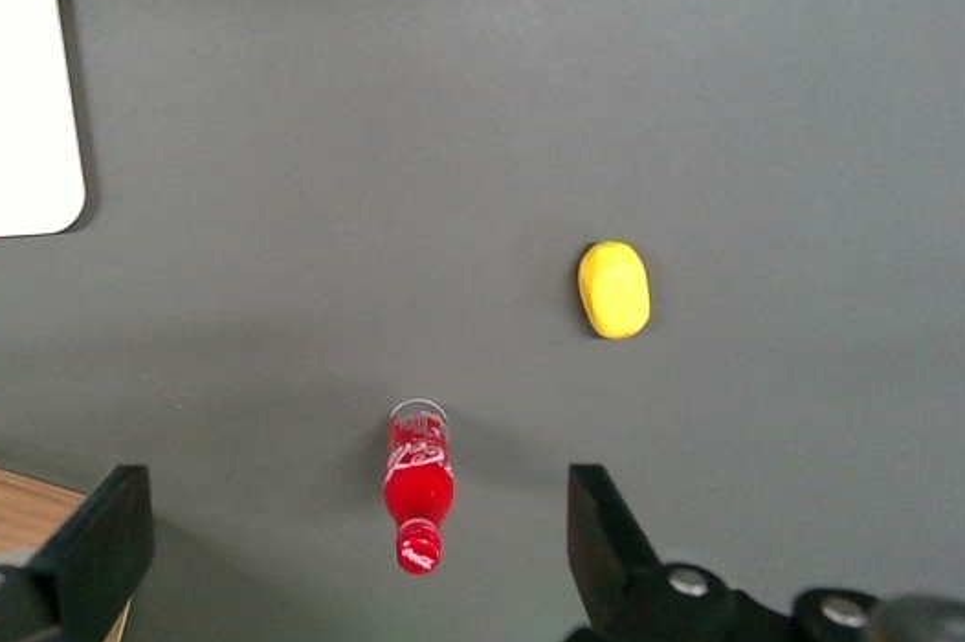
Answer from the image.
Measure the width of the bottle from the image.
(a) 5.1 centimeters
(b) 2.4 centimeters
Answer: a
The bottle — depth?
(a) 88.1 centimeters
(b) 50.7 centimeters
Answer: b
